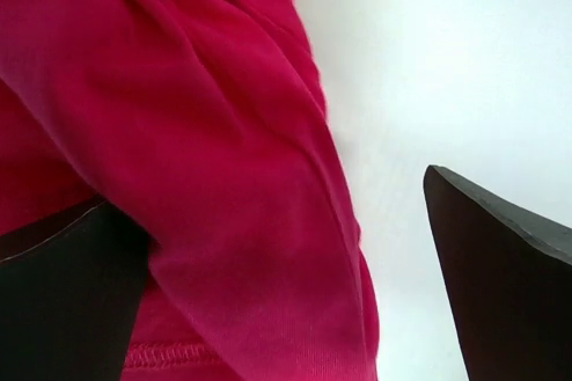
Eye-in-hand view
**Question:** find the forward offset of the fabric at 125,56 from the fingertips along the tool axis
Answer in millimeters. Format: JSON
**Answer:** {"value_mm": 10}

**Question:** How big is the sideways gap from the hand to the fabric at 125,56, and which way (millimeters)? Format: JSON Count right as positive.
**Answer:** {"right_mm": -45}

